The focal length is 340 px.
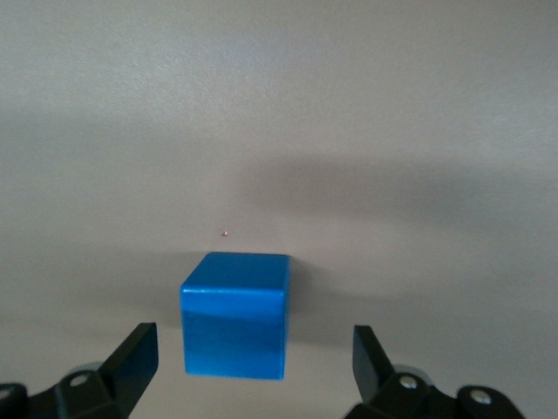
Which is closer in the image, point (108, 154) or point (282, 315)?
point (282, 315)

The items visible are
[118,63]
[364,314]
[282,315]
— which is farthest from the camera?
[364,314]

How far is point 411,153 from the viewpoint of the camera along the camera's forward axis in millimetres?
181

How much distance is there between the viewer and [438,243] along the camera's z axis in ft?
0.63

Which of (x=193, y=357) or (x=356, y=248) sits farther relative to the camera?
(x=356, y=248)

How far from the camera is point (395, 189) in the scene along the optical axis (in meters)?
0.19

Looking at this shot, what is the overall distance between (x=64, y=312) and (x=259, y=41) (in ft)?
0.68

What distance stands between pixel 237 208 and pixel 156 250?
5.7 centimetres

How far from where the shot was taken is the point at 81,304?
0.22 metres

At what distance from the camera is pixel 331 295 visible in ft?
0.67

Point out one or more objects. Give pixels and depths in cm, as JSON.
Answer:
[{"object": "blue cube", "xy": [234, 328], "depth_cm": 15.8}]

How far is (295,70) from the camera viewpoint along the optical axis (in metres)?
0.17

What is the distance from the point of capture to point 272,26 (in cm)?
17.1

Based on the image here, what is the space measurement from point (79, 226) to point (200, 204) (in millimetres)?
78

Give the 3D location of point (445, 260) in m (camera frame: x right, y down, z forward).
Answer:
(0.095, 0.029, 0.193)

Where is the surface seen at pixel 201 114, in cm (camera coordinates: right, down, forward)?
(-4.3, -5.2, 18.3)

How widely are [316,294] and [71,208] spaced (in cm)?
15.6

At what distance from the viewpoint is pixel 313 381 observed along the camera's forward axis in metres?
0.22
